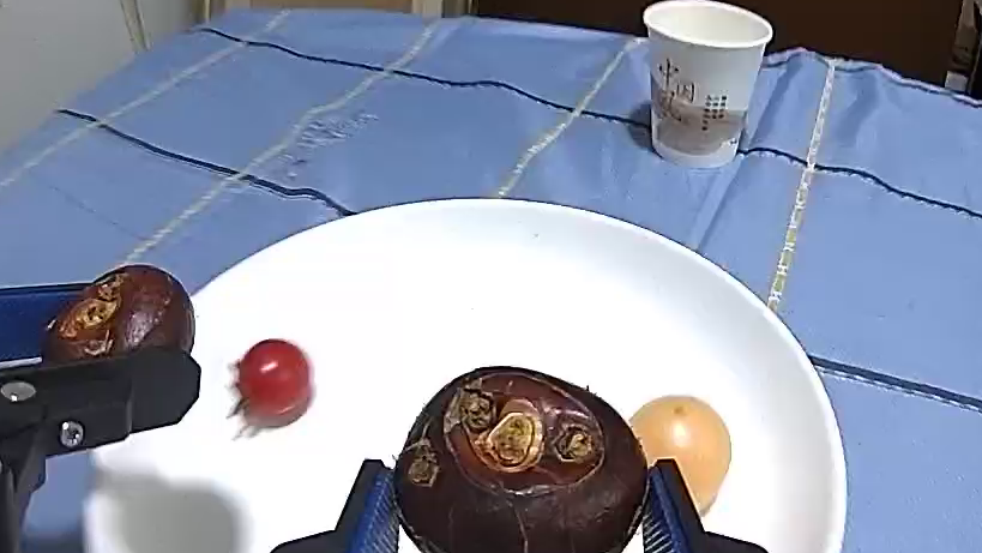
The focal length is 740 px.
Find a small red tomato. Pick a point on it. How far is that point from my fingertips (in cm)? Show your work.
Where the fingertips would meet: pixel (528, 497), depth ~ 12.9 cm
Small red tomato: pixel (273, 379), depth ~ 26.0 cm
Ahead = object depth - fingertip depth = 26.0 - 12.9 = 13.1 cm
Right of the fingertips ~ -9.2 cm
Down from the fingertips ~ -0.5 cm
Distance = sqrt(ahead**2 + right**2 + down**2) = sqrt(13.1**2 + (-9.2)**2 + (-0.5)**2) = 16.0 cm
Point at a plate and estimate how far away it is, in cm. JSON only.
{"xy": [471, 269], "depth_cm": 32.6}
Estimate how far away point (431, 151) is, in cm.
43.6
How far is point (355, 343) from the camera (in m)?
0.30
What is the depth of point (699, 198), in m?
0.40
